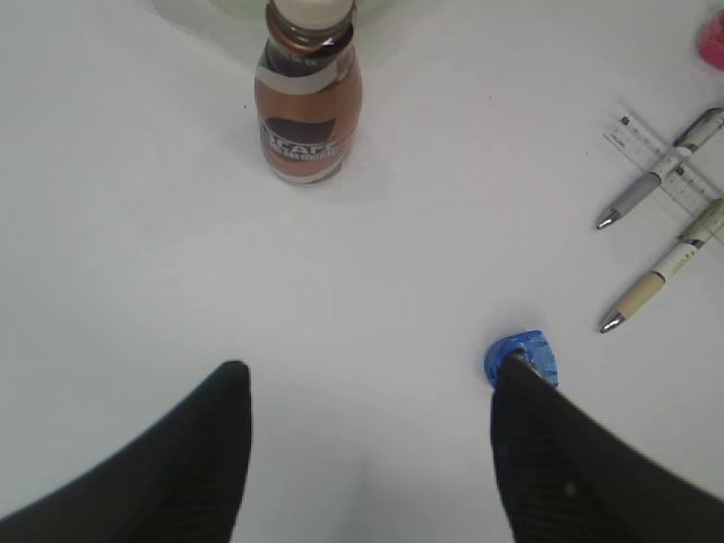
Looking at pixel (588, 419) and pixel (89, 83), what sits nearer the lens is pixel (588, 419).
